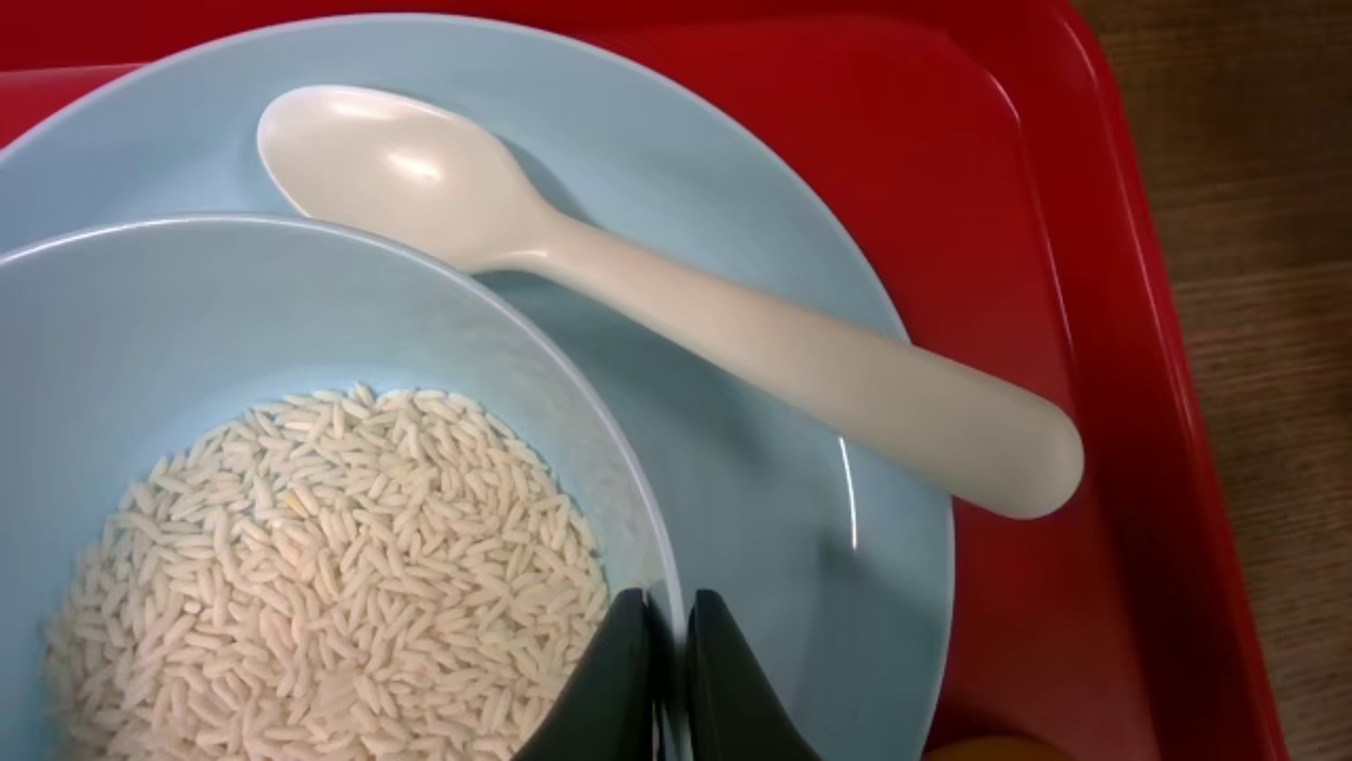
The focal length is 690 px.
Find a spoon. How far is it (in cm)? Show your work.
Position in the image: (387, 168)
Edge pixels: (265, 114), (1079, 466)
Size in the image = √((1079 - 265)² + (466 - 114)²) = 887 px
Physical size ≈ 15.5 cm
Depth = focal length · physical size / size in the image = 690 · 15.5 / 887 = 12.1 cm
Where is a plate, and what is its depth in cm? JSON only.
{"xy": [810, 529], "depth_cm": 13.4}
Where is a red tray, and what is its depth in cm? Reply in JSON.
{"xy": [936, 108], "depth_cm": 15.9}
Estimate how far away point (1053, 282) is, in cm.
15.7
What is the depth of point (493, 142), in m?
0.125
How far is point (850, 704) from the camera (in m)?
0.123
